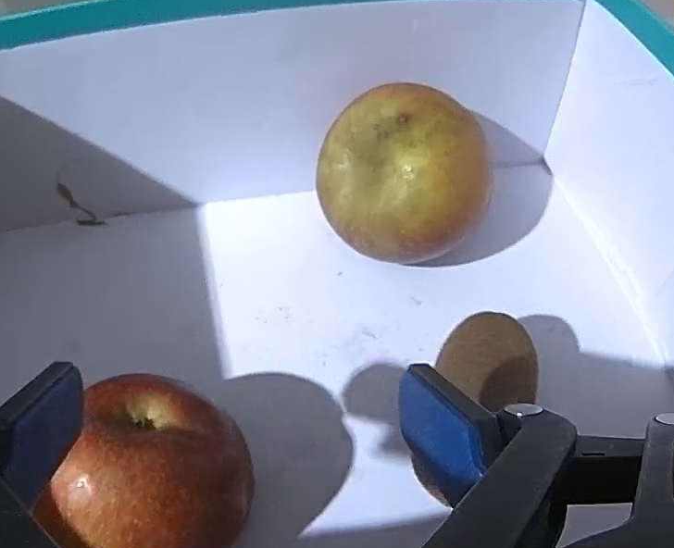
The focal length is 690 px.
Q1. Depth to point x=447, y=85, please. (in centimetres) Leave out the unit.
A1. 28.7

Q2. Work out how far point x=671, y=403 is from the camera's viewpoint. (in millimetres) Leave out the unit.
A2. 256

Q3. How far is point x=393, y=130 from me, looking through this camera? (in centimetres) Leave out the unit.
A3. 25.2

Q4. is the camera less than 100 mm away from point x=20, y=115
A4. no

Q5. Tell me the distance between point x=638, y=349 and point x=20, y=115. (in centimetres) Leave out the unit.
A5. 27.0

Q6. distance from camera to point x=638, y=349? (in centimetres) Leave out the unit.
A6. 27.2

